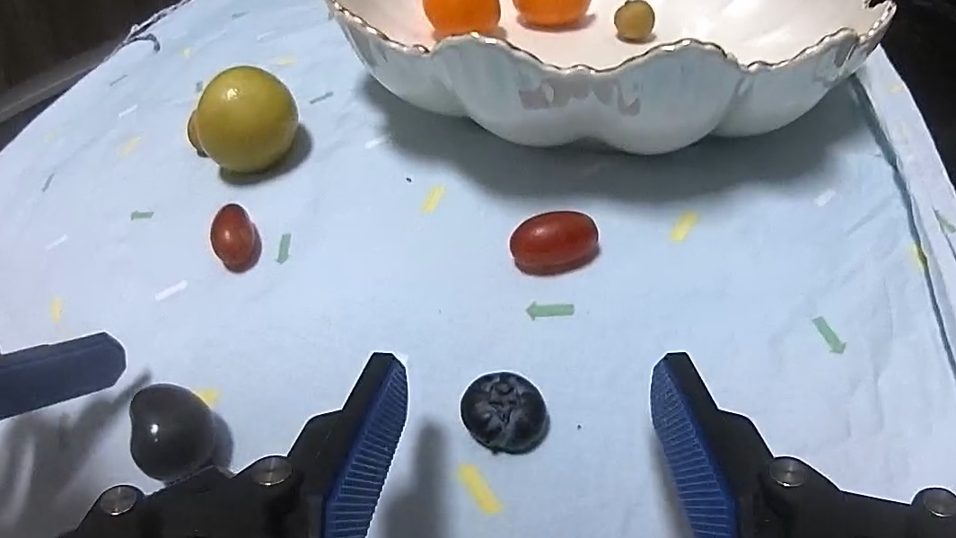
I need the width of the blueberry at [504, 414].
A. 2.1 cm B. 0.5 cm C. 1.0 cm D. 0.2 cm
A. 2.1 cm
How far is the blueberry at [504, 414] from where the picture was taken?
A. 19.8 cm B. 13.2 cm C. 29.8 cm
B. 13.2 cm
